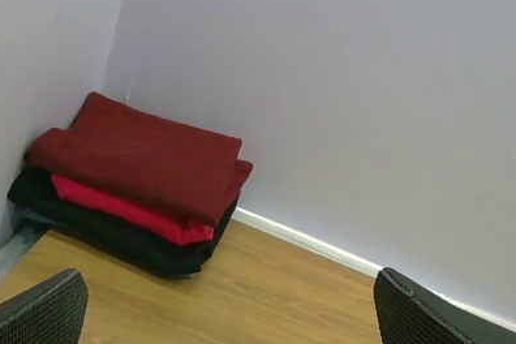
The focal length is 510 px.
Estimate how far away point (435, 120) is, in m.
0.70
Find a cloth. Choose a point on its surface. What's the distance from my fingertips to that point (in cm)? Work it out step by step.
Where the fingertips would meet: pixel (228, 274), depth ≈ 14.9 cm
Cloth: pixel (136, 155), depth ≈ 60.1 cm
Ahead = object depth − fingertip depth = 60.1 − 14.9 = 45.2 cm
Right of the fingertips ≈ -12.7 cm
Down from the fingertips ≈ -9.0 cm
Distance = √(ahead² + right² + down²) = √(45.2² + (-12.7)² + (-9.0)²) = 47.8 cm
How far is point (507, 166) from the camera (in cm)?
71.9
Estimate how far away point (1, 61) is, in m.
0.46
